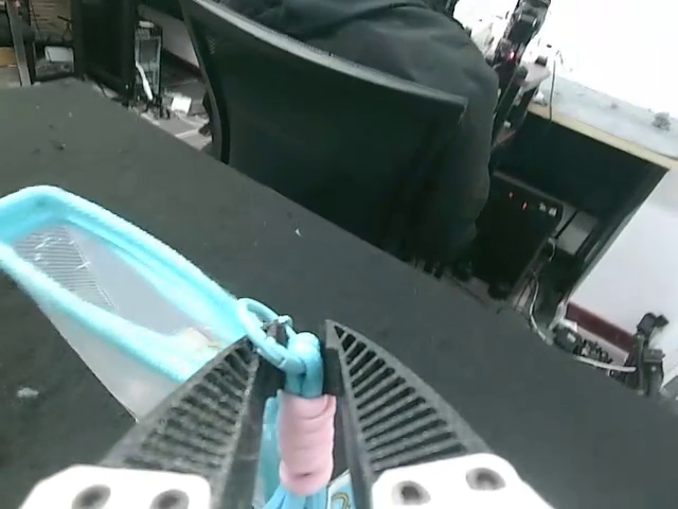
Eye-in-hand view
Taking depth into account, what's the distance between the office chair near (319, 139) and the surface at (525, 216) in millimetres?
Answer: Best guess: 1017 mm.
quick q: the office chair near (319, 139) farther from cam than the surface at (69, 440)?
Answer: yep
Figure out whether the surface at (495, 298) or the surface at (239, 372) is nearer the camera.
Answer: the surface at (239, 372)
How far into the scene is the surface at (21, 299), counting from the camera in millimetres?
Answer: Around 355 mm.
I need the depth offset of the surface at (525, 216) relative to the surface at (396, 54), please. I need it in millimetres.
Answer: Roughly 883 mm farther from the camera.
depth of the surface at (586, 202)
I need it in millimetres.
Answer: I'd estimate 1488 mm.
